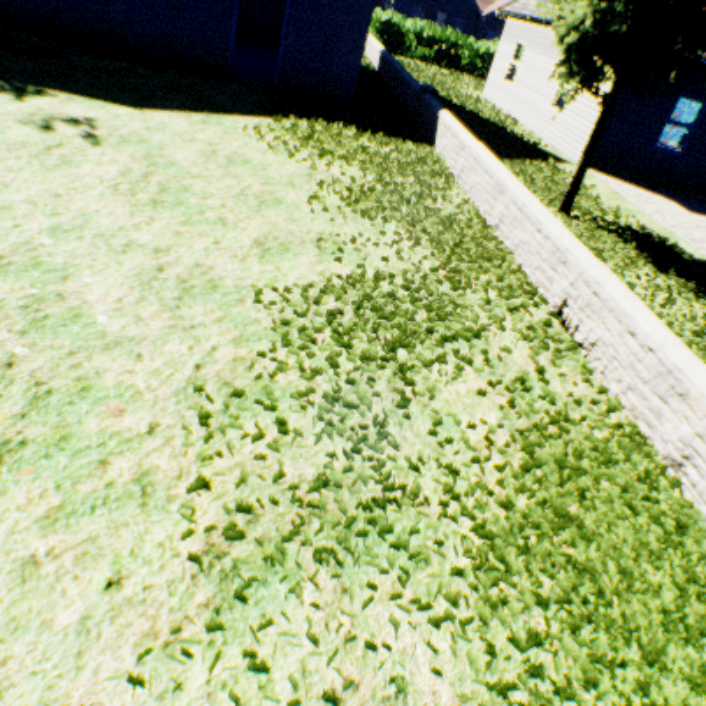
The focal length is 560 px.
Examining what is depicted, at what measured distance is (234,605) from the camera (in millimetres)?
3020

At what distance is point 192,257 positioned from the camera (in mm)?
5822

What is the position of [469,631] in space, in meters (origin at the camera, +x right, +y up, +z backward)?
(0.65, -1.50, -3.18)

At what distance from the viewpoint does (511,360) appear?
5621 mm

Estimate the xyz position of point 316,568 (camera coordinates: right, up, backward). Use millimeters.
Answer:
(-185, -1161, -3221)

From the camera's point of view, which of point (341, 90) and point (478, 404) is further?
point (341, 90)

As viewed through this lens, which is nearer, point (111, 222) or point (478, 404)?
point (478, 404)

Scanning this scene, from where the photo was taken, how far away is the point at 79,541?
3114 mm

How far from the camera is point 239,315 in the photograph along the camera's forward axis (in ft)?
16.9

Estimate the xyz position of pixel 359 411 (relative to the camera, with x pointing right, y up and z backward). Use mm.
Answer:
(61, -438, -4422)

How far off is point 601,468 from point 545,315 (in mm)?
2612

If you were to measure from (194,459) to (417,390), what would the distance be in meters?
1.95

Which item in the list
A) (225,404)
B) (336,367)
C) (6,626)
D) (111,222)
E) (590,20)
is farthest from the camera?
(590,20)

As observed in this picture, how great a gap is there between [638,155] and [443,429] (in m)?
15.0

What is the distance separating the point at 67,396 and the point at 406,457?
234 cm

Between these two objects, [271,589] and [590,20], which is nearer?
[271,589]

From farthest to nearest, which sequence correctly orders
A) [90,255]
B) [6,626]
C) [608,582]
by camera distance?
[90,255], [608,582], [6,626]

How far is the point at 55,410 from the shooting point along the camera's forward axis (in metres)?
3.79

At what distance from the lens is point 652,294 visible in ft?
26.2

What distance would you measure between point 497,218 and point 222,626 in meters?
7.33

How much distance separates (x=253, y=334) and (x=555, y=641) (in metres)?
3.18

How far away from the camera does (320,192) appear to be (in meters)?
8.27

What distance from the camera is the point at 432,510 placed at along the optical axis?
381 centimetres
